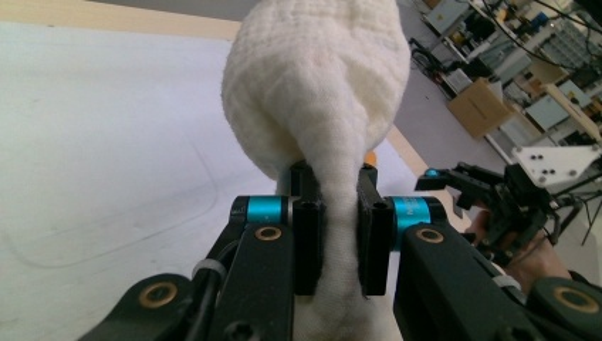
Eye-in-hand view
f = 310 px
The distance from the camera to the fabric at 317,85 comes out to 8.6 centimetres.
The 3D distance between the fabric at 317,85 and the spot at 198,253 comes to 19.9 centimetres.
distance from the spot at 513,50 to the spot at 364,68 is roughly 387.3 centimetres
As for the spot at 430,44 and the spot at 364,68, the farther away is the spot at 430,44.
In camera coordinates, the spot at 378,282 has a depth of 8.1 centimetres.
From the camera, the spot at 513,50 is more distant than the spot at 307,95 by 301.3 centimetres.
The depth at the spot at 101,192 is 22.8 centimetres.
